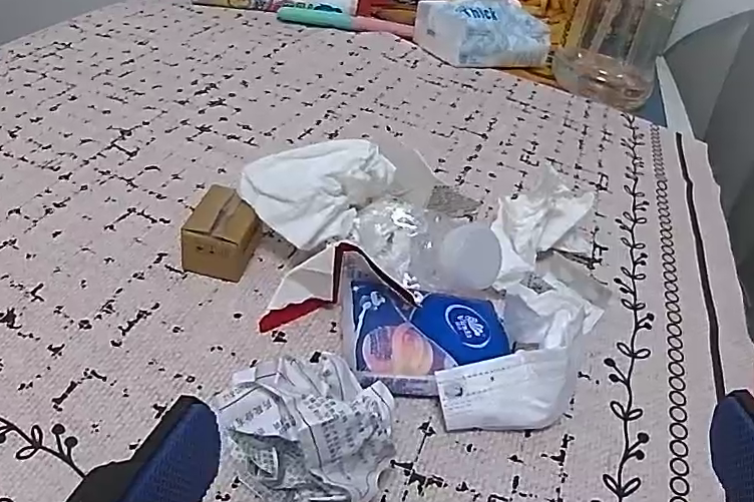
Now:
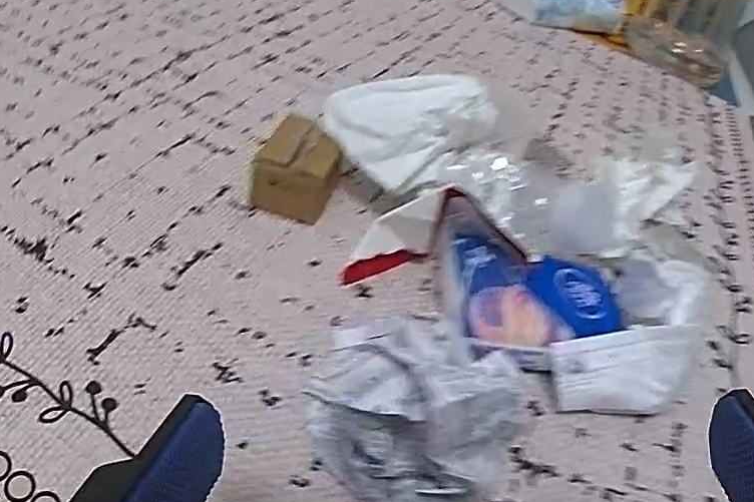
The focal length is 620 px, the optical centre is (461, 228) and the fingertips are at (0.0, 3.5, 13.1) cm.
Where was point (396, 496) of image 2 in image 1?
out of view
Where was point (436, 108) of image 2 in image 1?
[334, 172]
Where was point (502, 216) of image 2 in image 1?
[400, 262]
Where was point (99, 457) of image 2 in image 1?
[70, 481]
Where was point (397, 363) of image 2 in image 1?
[272, 395]
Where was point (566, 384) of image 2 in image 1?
[449, 406]
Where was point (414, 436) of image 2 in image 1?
[296, 453]
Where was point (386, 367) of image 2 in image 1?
[264, 398]
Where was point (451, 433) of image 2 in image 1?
[319, 450]
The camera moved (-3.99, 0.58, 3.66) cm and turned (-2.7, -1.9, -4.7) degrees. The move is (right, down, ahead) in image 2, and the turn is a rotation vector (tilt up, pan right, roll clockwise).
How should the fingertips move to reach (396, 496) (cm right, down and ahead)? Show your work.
Same point in image 1: out of view, so can't triangulate
Depth by eye: about 15.9 cm
Right of the camera: about -1.8 cm
Down from the camera: about 7.4 cm
From the fingertips = (right, down, depth) - fingertips = (-1.8, 7.4, 15.9) - (0.0, 3.5, 13.1) = (-1.8, 3.9, 2.8) cm
Between the fingers? no
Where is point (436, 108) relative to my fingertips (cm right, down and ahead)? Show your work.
Same point in image 1: (334, 172)
Lens distortion: small
Corrected for the turn = (334, 172) rotated by (2.7, 1.9, 4.7) degrees = (361, 133)
Disparity in x = 361 - 436 = -75 px
Pixels from centre = 361 - 461 = -100 px
Depth = (focal length * move right - pixels from centre * move ahead) / disparity = (620 * (-3.99) - (-100) * 3.66) / (-75) = (-2473.8 - (-366)) / (-75) = -2107.8 / (-75) = 28.1 cm
Right of the camera = (x - centre x) * depth / focal length = (436 - 461) * 28.1 / 620 = -1.1 cm
Down from the camera = (y - centre y) * depth / focal length = (108 - 228) * 28.1 / 620 = -5.4 cm
From the fingertips = (right, down, depth) - fingertips = (-1.1, -5.4, 28.1) - (0.0, 3.5, 13.1) = (-1.1, -8.9, 15.0) cm
Between the fingers? no
